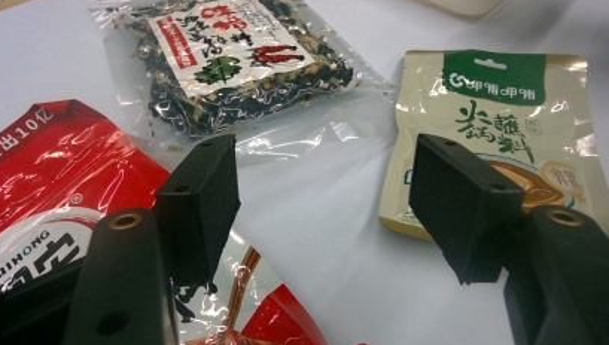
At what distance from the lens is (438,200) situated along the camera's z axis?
3.73 inches

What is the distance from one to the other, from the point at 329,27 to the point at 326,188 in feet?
0.537

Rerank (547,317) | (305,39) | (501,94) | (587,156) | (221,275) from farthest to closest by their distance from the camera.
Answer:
(305,39) → (501,94) → (587,156) → (221,275) → (547,317)

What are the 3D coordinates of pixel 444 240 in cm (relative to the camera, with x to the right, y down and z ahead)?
(4.0, 1.9, 9.2)

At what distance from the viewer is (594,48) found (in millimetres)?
290

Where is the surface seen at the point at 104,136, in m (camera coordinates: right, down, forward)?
(-0.107, -0.020, 0.172)

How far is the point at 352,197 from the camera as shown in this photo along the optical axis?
7.58 inches

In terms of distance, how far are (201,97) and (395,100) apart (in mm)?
137

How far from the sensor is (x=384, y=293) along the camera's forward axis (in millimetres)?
160

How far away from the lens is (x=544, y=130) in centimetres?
21.6

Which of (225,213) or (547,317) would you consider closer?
(547,317)

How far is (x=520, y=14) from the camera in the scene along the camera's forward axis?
0.323 metres

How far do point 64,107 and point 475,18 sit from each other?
35.0cm

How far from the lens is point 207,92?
8.58 inches

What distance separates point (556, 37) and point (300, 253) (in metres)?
0.318

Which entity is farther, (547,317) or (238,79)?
(238,79)

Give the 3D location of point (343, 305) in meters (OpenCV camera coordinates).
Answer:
(0.019, 0.065, 0.156)

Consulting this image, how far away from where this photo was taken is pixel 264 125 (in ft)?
0.698

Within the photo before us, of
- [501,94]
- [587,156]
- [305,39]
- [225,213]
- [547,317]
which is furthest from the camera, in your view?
[305,39]

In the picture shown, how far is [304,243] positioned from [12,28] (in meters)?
0.331

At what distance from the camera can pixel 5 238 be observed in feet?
0.492

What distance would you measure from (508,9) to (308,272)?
0.342 metres

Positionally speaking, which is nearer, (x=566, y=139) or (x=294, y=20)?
(x=566, y=139)
